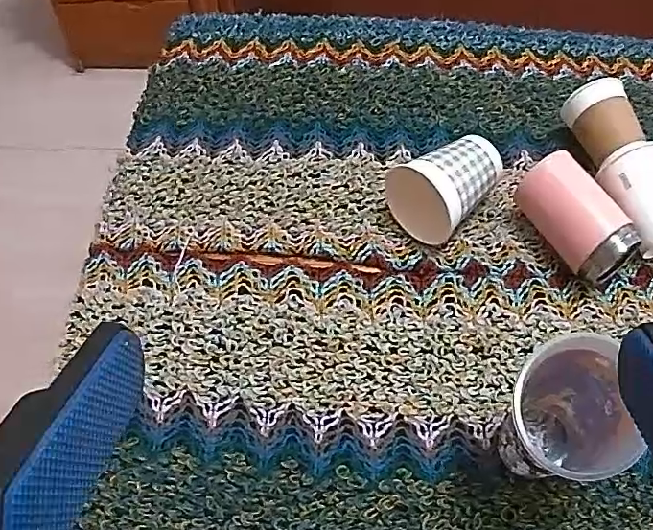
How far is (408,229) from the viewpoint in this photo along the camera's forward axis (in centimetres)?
49.4

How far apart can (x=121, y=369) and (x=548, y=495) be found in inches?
14.63

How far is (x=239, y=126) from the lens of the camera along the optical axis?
570mm

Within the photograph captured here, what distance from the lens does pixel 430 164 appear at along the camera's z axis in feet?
1.480

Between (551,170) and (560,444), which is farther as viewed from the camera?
(551,170)

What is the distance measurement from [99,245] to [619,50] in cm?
61.8

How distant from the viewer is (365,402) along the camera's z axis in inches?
17.01

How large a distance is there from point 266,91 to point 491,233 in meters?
0.274

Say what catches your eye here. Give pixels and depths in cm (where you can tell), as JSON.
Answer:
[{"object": "knitted zigzag mat", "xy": [278, 318], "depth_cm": 46.6}, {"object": "grey checked cup", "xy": [443, 186], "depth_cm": 44.0}, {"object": "pink steel tumbler", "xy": [577, 215], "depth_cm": 43.8}, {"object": "brown-sleeved cup", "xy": [604, 119], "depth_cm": 48.6}, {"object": "white cup", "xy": [647, 195], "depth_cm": 44.2}, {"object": "clear plastic cup", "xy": [577, 421]}]

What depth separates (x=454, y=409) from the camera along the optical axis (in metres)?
0.425

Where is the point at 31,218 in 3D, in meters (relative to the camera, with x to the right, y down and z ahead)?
(-0.729, -0.089, 1.324)

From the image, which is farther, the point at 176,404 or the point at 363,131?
the point at 363,131

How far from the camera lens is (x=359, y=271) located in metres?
0.486

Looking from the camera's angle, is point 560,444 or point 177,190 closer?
point 560,444

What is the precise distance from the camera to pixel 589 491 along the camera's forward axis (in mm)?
384

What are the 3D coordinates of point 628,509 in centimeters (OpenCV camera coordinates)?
(21.5, 19.2, 37.1)

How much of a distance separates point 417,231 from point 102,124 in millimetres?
1237

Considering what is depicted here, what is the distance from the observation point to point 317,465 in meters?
0.411
